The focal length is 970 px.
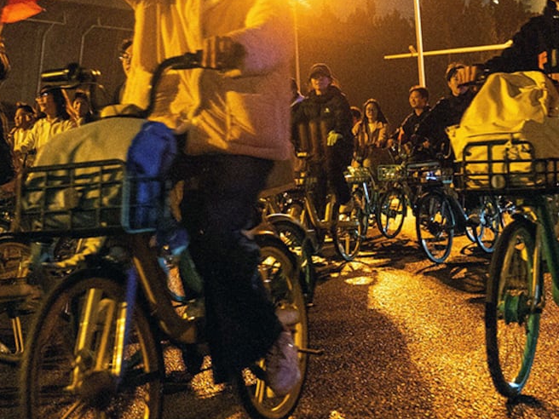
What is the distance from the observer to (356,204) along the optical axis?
39.3ft

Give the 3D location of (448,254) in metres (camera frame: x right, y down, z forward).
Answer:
(1.81, 0.47, 10.73)

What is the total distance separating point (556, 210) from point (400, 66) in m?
56.5

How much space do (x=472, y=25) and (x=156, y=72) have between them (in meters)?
58.3

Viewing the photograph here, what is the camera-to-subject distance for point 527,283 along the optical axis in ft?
14.4

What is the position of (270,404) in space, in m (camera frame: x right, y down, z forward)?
(-0.04, 0.79, 4.02)

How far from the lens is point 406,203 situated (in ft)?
41.6

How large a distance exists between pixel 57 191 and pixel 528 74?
2.43 meters

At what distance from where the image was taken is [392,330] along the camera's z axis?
20.3ft

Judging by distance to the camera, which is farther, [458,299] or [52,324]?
[458,299]

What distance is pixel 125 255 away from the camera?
3261 millimetres

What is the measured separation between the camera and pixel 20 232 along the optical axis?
298 cm

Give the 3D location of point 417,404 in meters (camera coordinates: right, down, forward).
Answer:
(0.59, 0.83, 4.33)

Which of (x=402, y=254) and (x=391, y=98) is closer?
(x=402, y=254)

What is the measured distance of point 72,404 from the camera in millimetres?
3035

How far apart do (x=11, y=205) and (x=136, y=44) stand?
6.33 meters

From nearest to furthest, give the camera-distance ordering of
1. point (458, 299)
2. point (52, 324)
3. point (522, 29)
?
point (52, 324) → point (522, 29) → point (458, 299)

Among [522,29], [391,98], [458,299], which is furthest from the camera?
[391,98]

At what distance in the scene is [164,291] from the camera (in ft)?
11.3

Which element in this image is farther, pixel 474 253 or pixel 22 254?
pixel 474 253

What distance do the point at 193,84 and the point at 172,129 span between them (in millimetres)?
205

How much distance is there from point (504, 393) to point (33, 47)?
48.3 m

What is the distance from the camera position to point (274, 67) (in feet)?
11.3
